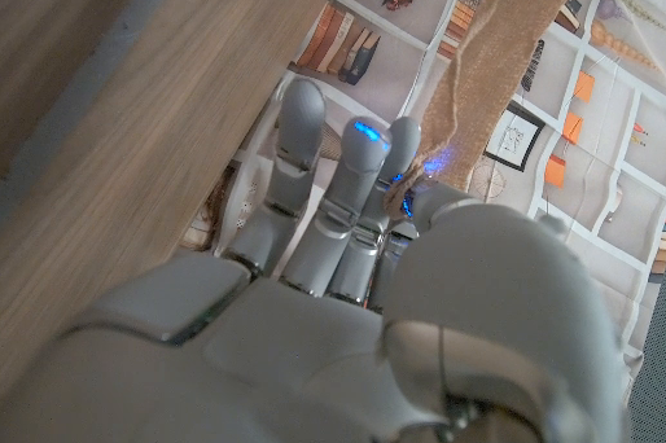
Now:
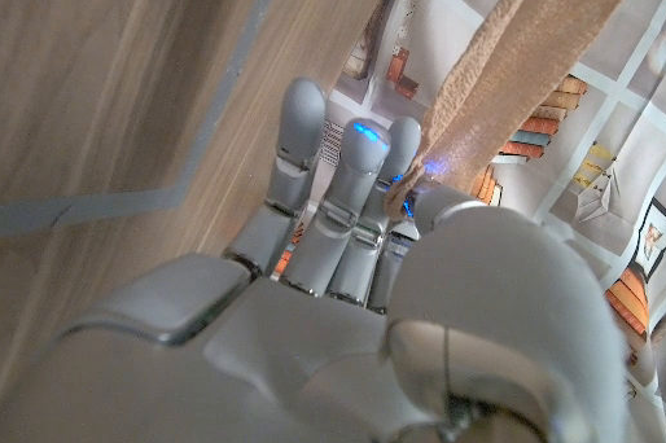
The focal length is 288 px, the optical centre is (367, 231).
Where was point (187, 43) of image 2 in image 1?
out of view
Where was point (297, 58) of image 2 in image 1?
[69, 283]
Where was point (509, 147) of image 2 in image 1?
hidden
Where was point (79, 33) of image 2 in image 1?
out of view
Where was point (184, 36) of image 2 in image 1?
out of view
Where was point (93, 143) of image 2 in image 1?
out of view
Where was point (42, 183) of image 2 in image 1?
out of view
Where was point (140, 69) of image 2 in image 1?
out of view
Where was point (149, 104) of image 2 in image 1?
out of view
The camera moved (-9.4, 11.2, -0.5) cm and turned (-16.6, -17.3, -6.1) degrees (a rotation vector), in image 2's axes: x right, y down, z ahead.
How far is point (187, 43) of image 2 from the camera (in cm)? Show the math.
Same point in image 1: out of view, so can't triangulate
Depth: about 18.5 cm
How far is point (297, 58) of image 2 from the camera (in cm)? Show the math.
Same point in image 1: (69, 283)
Lens distortion: small, but non-square pixels can throw off triangulation
Depth: about 31.8 cm
